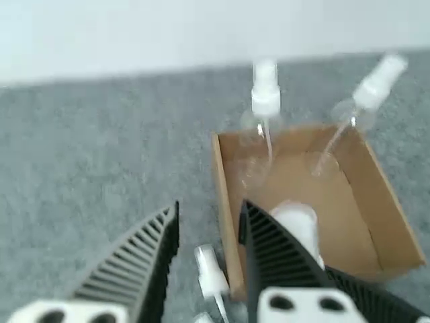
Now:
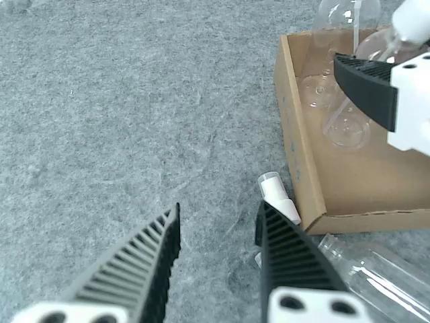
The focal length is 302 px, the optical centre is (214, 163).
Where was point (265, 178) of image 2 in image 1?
[200, 250]
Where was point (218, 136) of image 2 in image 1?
hidden
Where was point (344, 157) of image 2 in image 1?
hidden
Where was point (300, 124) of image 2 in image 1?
[225, 206]
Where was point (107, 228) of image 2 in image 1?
hidden
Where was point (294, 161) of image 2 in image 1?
[223, 235]
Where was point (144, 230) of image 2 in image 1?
on the gripper
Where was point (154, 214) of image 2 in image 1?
hidden
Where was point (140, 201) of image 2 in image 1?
hidden
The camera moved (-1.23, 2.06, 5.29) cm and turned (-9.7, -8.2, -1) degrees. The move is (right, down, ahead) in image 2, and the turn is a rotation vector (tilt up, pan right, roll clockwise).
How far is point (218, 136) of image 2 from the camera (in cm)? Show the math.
Same point in image 1: hidden, so can't triangulate
Depth by eye ~ 26.9 cm
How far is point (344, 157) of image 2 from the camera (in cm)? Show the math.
Same point in image 1: hidden, so can't triangulate
Depth by eye ~ 25.3 cm
